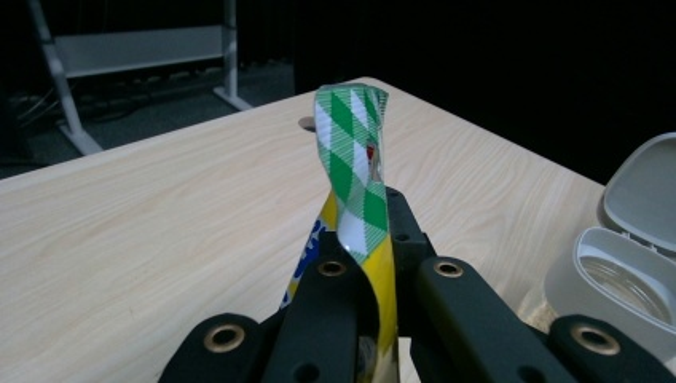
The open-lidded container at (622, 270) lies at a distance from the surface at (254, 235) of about 294 millimetres.
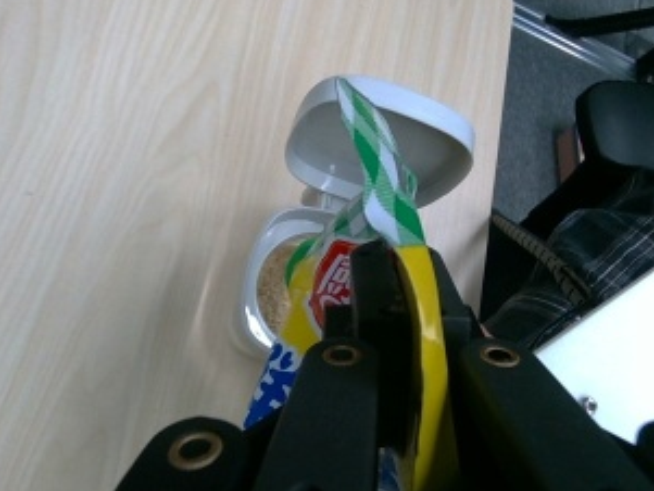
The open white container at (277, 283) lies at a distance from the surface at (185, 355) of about 108 millimetres.
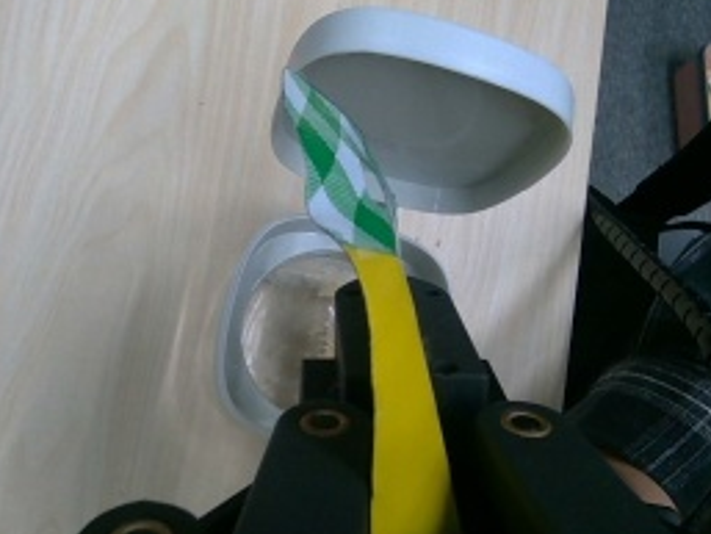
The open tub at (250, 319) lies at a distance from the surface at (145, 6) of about 191 millimetres.
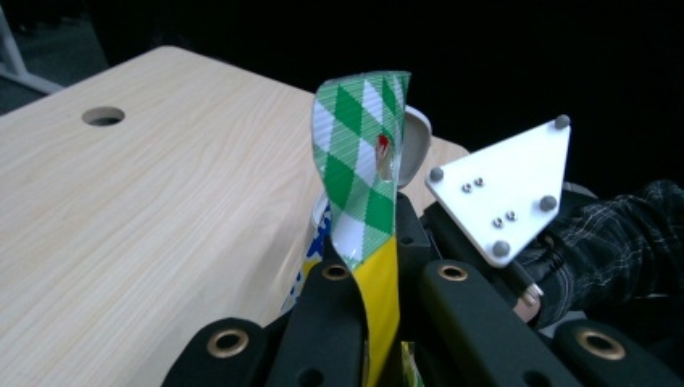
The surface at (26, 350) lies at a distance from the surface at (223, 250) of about 162 millimetres.
